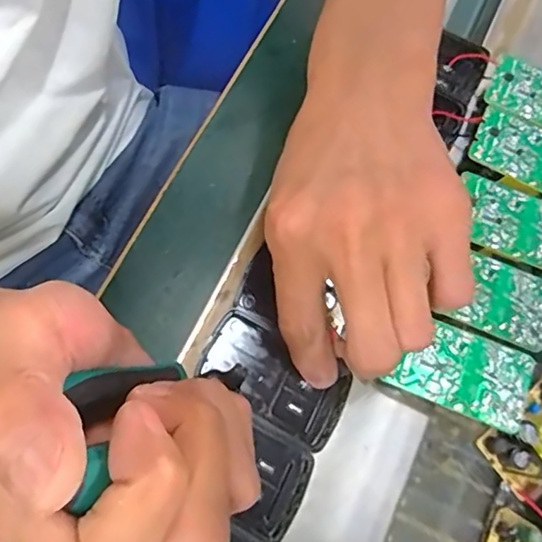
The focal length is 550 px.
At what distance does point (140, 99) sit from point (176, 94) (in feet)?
0.128

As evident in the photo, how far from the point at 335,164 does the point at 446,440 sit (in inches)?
7.42

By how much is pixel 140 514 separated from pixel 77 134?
36.0 centimetres

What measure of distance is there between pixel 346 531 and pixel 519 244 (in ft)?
0.535

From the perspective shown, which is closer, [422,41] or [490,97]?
[422,41]

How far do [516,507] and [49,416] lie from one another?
0.904 ft

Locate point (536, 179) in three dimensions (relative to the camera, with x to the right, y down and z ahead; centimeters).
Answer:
(14.2, -5.0, 30.7)

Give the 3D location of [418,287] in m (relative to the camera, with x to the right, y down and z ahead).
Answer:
(0.056, 0.005, 0.221)

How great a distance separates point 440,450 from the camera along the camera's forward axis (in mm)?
333

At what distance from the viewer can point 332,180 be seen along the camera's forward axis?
0.725ft

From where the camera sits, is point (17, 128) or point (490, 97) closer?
point (490, 97)

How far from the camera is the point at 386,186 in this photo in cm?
21.8

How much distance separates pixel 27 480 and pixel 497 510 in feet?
0.882

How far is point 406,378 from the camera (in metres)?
0.275

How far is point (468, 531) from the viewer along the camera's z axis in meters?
0.323

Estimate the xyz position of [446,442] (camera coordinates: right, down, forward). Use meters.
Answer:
(0.097, 0.094, 0.333)

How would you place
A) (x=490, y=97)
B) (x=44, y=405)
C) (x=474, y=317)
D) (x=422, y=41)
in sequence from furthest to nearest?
(x=490, y=97), (x=474, y=317), (x=422, y=41), (x=44, y=405)

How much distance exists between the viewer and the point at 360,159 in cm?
22.4

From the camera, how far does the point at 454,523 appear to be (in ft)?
1.064

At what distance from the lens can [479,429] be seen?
0.335 m

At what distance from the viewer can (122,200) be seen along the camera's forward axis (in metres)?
0.489

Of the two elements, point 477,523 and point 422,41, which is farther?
point 477,523

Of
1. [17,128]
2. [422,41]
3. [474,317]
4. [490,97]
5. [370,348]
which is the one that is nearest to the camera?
[370,348]
